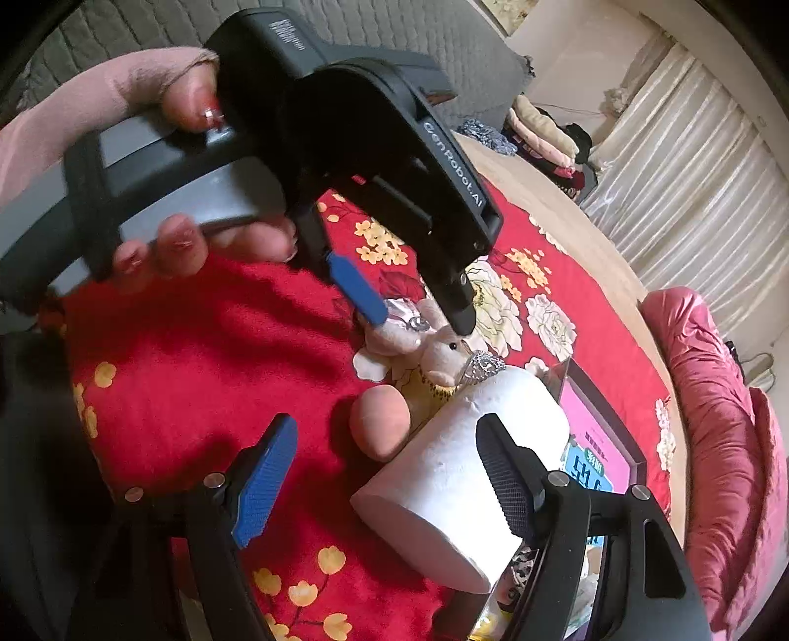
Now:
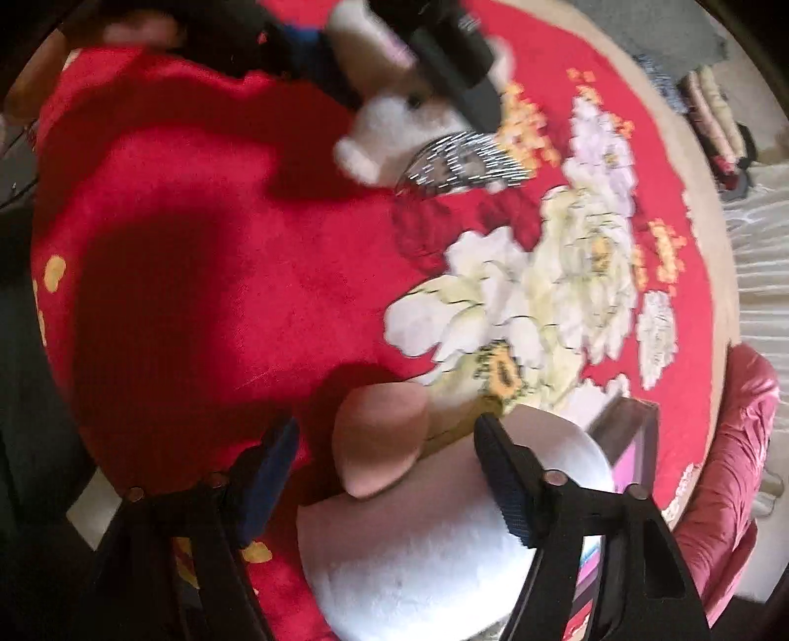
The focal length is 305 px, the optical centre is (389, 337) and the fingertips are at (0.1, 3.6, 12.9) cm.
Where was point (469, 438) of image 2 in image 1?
[443, 411]
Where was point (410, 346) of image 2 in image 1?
[374, 376]
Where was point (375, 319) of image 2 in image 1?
[349, 368]
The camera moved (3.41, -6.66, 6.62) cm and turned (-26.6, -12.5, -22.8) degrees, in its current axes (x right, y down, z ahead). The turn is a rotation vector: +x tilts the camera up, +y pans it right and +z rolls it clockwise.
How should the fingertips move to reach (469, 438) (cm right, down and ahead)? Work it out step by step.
Same point in image 1: (443, 411)
Lens distortion: small
Without the rotation = (443, 411) rotated by (26.6, 12.5, 22.8) degrees = (507, 300)
Shift in y = 300 - 438 = -138 px
Pixels from centre = 300 - 337 = -37 px
Depth = (focal length × move down - pixels from centre × move ahead) / shift = (305 × (-6.66) - (-37) × 6.62) / (-138) = (-2031.3 - (-244.94)) / (-138) = -1786.36 / (-138) = 12.9 cm
Right of the camera ≈ 3.6 cm
Down from the camera ≈ 4.6 cm
Offset = (right, down, depth) - fingertips = (3.6, 4.6, 12.9) - (0.1, 3.6, 12.9) = (3.5, 1.0, 0.0) cm
Is that point where the fingertips would close? maybe
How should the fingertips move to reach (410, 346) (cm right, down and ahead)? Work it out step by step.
Same point in image 1: (374, 376)
Lens distortion: small
Without the rotation = (374, 376) rotated by (26.6, 12.5, 22.8) degrees = (456, 238)
Shift in y = 238 - 346 = -108 px
Pixels from centre = 238 - 337 = -99 px
Depth = (focal length × move down - pixels from centre × move ahead) / shift = (305 × (-6.66) - (-99) × 6.62) / (-108) = (-2031.3 - (-655.38)) / (-108) = -1375.92 / (-108) = 12.7 cm
Right of the camera = (x - centre x) × depth / focal length = (410 - 389) × 12.7 / 305 = 0.9 cm
Down from the camera = (y - centre y) × depth / focal length = (346 - 337) × 12.7 / 305 = 0.4 cm
Offset = (right, down, depth) - fingertips = (0.9, 0.4, 12.7) - (0.1, 3.6, 12.9) = (0.8, -3.2, -0.2) cm
Is that point where the fingertips would close? no
